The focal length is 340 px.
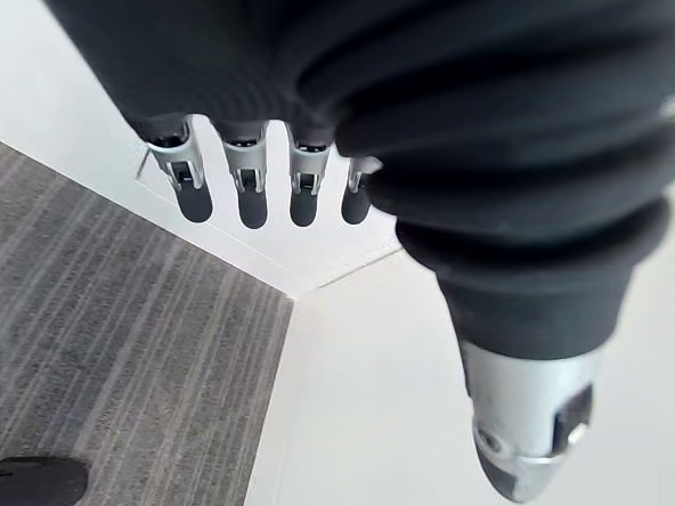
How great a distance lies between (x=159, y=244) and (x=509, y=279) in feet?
2.224

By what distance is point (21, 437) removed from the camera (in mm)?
443

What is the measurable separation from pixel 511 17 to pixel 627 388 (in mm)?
319

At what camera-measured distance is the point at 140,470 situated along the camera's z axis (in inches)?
20.09

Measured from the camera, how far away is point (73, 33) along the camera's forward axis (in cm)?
6.7

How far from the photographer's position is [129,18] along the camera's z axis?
0.061 meters

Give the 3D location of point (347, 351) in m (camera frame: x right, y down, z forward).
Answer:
(0.015, 0.158, 0.553)

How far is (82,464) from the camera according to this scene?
1.547ft

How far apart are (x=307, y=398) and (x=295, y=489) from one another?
12.7cm

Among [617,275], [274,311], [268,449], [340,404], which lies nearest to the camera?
[617,275]

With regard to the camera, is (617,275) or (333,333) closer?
(617,275)

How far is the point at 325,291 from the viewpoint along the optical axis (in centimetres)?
69.5

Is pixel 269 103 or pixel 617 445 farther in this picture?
pixel 617 445

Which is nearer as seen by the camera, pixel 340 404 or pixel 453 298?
pixel 453 298

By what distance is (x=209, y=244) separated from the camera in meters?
0.661

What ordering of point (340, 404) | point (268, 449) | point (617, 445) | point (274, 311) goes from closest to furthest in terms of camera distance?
point (617, 445) < point (340, 404) < point (268, 449) < point (274, 311)

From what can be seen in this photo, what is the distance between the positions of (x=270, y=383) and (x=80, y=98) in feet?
1.786

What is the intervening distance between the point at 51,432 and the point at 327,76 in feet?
2.028

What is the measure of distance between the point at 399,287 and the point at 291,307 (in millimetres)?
322

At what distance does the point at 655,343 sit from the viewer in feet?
0.852

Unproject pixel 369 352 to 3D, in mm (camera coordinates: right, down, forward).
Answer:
(47, 147, 508)

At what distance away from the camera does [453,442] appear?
1.139 ft

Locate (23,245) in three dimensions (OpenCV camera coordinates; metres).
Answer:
(-0.463, -0.011, 0.510)
